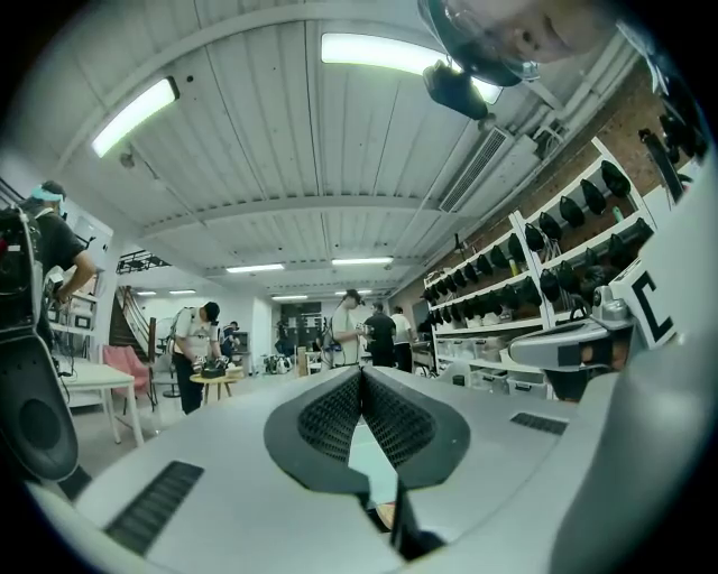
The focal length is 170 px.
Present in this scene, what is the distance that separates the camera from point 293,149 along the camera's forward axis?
1.542 meters

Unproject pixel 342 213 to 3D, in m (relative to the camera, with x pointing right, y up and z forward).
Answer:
(-0.286, 1.234, 2.759)

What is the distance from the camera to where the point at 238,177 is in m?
1.716

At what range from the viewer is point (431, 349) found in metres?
3.917

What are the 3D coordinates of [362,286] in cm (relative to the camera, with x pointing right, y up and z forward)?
(11.3, -2.7, 558.2)

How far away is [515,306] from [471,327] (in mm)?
873

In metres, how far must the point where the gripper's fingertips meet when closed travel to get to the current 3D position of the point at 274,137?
2.246

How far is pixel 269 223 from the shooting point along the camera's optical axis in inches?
108.05

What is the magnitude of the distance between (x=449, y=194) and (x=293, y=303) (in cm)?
550.0

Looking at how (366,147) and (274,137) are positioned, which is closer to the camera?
(274,137)

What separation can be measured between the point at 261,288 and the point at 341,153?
519.6 centimetres

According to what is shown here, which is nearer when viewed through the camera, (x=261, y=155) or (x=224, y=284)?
(x=261, y=155)

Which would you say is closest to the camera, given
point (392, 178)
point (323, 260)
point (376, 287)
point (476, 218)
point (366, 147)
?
point (366, 147)

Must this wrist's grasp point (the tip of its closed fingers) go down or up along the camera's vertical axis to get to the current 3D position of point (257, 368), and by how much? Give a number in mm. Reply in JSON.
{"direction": "down", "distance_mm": 2856}

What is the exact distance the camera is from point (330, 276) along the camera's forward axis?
529.9cm

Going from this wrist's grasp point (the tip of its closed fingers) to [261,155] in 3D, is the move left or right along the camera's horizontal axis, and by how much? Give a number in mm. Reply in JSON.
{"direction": "left", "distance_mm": 1135}

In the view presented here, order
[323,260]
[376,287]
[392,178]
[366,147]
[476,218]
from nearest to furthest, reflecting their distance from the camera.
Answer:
[366,147] → [392,178] → [476,218] → [323,260] → [376,287]

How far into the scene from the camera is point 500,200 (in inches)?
79.06

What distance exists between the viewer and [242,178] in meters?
1.753

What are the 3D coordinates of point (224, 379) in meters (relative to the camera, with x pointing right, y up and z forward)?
(-1.537, -1.077, 1.492)

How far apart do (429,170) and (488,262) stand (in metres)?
1.454

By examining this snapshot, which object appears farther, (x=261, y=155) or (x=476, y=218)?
(x=476, y=218)

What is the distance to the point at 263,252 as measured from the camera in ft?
12.108

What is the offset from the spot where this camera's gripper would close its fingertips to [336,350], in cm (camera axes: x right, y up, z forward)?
(-29.7, -74.5, 188.8)

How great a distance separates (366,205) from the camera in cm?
229.8

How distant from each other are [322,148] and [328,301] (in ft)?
15.925

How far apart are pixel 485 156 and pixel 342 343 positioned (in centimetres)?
282.5
